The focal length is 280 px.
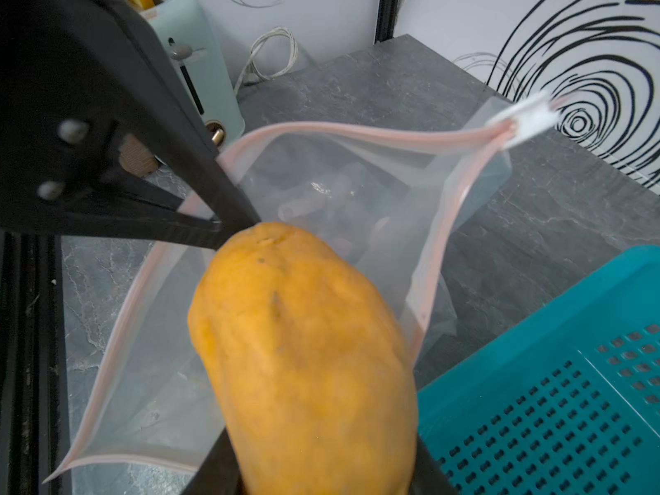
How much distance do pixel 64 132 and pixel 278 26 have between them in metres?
0.581

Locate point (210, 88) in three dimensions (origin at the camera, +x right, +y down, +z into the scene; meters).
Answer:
(-0.147, -0.181, 0.330)

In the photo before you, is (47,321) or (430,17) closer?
(47,321)

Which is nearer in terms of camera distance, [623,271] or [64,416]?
[623,271]

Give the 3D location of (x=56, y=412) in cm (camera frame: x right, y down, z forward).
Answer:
(-25.3, 14.2, 24.4)

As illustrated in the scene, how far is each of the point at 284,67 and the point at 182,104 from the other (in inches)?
20.58

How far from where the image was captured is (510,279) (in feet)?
1.028

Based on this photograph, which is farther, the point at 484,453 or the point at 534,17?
the point at 534,17

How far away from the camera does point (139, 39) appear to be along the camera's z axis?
8.3 cm

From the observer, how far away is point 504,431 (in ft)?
0.794

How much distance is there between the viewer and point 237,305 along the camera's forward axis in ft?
0.215

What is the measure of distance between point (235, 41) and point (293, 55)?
0.108m

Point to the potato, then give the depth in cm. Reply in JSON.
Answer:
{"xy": [306, 364], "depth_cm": 5.9}

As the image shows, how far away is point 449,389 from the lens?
159 mm

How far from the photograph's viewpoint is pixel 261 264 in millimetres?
72

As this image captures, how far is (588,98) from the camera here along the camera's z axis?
0.408 metres

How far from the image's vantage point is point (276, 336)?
0.198ft

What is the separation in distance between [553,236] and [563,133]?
0.207 metres
